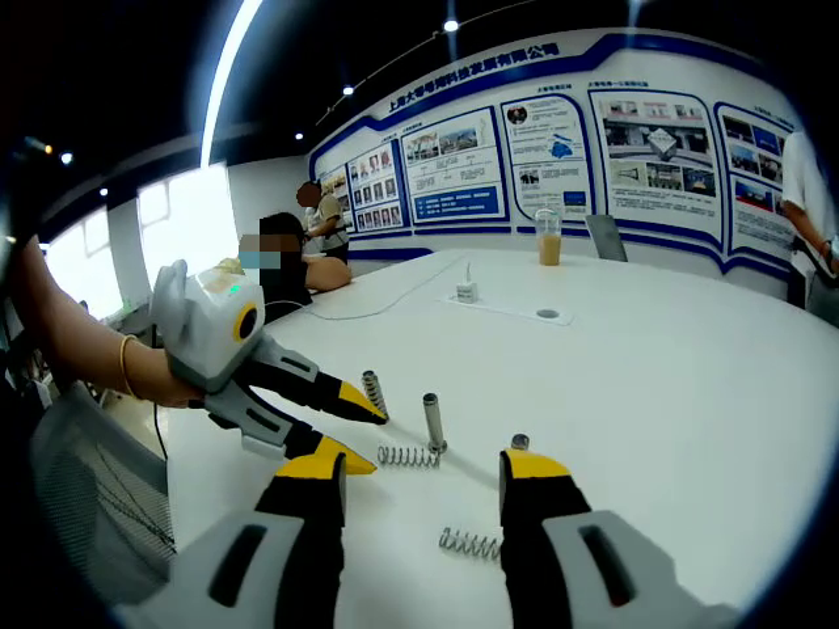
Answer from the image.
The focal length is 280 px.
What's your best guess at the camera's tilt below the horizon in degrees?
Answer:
~21°.
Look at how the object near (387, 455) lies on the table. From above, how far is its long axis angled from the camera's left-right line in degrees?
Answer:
~8°.
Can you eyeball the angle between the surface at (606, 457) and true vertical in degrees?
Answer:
~90°.
